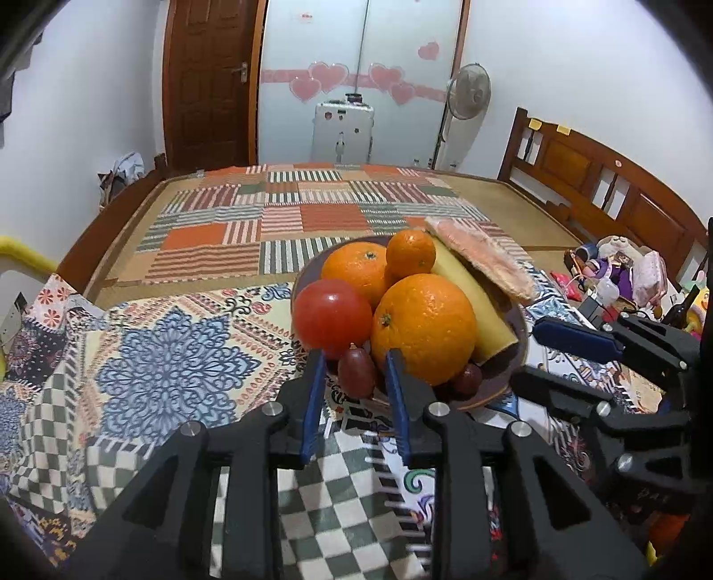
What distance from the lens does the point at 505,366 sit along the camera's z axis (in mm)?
175

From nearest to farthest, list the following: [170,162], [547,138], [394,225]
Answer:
[394,225] < [547,138] < [170,162]

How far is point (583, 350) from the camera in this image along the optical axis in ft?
0.370

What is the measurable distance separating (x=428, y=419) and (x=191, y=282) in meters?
0.569

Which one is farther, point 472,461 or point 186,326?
point 186,326

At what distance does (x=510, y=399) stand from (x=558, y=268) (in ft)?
2.692

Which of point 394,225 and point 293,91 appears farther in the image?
point 293,91

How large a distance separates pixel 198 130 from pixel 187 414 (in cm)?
269.0

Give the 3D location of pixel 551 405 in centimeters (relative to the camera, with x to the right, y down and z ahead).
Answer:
(8.5, 5.1, 8.9)

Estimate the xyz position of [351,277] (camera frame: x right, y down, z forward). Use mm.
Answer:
(-4, -7, 188)

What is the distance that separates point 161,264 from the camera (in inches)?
20.91

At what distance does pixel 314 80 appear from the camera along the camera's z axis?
1519mm

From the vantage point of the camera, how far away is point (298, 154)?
1.858m

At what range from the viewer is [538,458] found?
0.050 meters

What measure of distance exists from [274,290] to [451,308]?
165mm

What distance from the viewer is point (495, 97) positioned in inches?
54.35

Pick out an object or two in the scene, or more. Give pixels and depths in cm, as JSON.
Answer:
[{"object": "bench", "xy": [178, 366], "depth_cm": 17.0}, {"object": "plate", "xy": [493, 383], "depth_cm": 16.4}, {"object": "banana", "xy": [486, 320], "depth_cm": 16.9}, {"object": "tomato", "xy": [332, 319], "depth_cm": 14.7}, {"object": "large orange", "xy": [423, 328], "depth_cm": 13.5}]

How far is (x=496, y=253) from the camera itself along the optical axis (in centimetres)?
19.3
